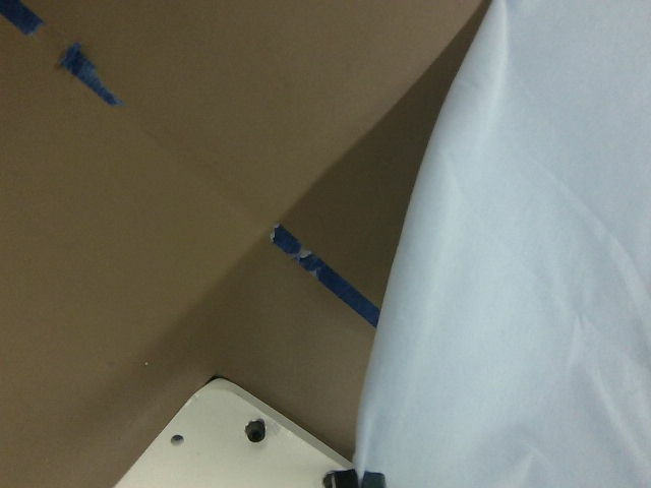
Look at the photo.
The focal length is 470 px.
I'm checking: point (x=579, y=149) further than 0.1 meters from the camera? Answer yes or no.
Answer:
Yes.
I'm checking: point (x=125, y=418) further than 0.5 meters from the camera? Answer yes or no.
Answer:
No.
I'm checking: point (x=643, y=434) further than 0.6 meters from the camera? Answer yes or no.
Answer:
No.
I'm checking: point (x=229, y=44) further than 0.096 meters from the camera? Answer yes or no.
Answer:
Yes.
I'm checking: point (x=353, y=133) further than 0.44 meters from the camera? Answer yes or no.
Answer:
No.
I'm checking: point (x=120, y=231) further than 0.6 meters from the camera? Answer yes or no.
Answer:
No.
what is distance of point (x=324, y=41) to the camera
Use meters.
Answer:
Roughly 0.246 meters.
